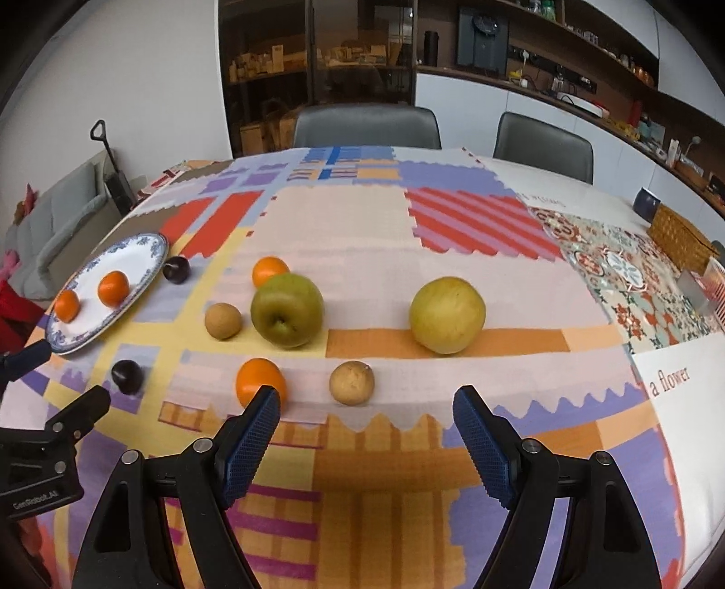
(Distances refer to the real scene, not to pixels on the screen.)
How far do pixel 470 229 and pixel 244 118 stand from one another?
1321mm

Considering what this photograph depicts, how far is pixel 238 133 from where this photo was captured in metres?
1.045

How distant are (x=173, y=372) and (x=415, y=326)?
180mm

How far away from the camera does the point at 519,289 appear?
234mm

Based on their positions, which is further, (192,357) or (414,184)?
(414,184)

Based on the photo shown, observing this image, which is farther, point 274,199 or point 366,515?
point 274,199

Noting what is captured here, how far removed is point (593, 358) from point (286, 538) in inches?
10.16

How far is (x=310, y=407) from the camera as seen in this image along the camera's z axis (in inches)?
6.30

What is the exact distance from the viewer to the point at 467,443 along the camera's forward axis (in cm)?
9.4

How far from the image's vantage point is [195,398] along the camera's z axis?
0.158 meters

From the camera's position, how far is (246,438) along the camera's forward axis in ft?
0.253

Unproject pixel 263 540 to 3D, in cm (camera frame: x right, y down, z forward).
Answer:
(-5.5, 12.0, 10.3)

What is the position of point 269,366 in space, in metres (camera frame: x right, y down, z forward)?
(-0.056, 0.031, 0.151)

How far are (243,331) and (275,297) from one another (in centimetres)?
5.8

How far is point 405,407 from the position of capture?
0.161 metres

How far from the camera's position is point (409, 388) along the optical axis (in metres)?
0.170

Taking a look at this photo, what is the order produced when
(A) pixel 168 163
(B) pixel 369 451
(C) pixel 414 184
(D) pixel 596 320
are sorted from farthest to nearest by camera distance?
(A) pixel 168 163
(C) pixel 414 184
(D) pixel 596 320
(B) pixel 369 451

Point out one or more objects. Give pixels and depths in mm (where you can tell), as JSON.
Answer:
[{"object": "small brown fruit", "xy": [352, 383], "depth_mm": 147}, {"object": "orange", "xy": [258, 378]}, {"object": "yellow-green apple", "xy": [447, 315], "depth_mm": 161}, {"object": "green apple", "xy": [287, 311], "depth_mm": 163}]
